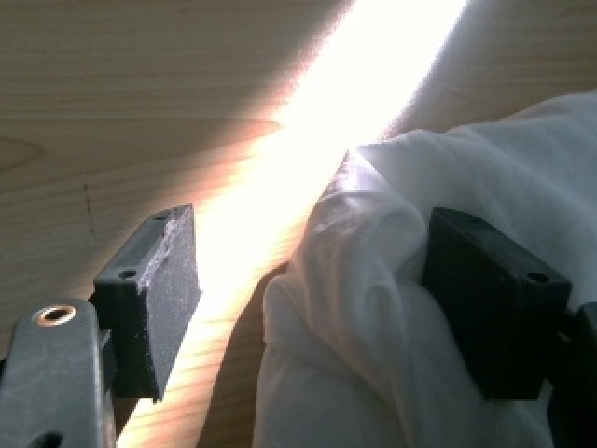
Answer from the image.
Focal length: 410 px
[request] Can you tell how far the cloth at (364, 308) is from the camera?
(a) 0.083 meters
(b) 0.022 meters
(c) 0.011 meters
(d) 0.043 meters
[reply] (a) 0.083 meters
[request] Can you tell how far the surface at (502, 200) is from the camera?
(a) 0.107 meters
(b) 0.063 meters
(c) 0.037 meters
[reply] (a) 0.107 meters
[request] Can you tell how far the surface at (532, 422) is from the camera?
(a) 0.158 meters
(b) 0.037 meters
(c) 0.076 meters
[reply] (c) 0.076 meters
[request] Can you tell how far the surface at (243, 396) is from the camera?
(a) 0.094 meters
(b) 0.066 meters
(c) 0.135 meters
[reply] (a) 0.094 meters
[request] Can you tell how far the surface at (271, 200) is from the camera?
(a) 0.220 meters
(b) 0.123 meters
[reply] (b) 0.123 meters
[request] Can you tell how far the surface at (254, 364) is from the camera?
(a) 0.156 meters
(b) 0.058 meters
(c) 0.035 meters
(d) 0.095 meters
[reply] (d) 0.095 meters
